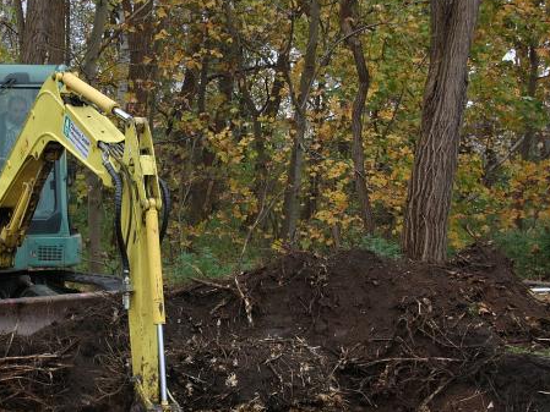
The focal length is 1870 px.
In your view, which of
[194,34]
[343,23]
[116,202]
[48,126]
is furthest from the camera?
[194,34]

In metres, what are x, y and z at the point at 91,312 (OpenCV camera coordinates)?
(-1.63, 0.94, 16.48)

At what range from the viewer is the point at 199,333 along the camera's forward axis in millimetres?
16387

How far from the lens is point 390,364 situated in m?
15.3

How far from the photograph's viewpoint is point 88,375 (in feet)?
48.2

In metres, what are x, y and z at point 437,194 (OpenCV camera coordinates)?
(1.99, -0.13, 22.85)

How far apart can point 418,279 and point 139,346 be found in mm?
5416

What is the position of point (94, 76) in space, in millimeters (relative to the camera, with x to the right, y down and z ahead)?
(-3033, -2187, 31347)

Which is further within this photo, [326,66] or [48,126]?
[326,66]

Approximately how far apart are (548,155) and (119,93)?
12310 mm

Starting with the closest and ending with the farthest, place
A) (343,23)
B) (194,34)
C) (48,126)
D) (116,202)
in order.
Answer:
(116,202) < (48,126) < (343,23) < (194,34)

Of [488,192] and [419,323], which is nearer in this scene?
[419,323]

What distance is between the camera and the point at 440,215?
22.9 metres

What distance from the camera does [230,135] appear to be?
37.0 meters

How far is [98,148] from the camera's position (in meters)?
13.6

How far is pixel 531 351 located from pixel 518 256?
1259 cm

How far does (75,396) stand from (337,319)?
2.95m

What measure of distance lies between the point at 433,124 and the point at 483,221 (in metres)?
16.0

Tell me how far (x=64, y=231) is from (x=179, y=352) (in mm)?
5670

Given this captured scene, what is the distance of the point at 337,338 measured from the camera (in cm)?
1608

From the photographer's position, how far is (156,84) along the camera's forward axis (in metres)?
35.9

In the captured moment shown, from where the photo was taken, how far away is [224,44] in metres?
37.4

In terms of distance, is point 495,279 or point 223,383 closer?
point 223,383
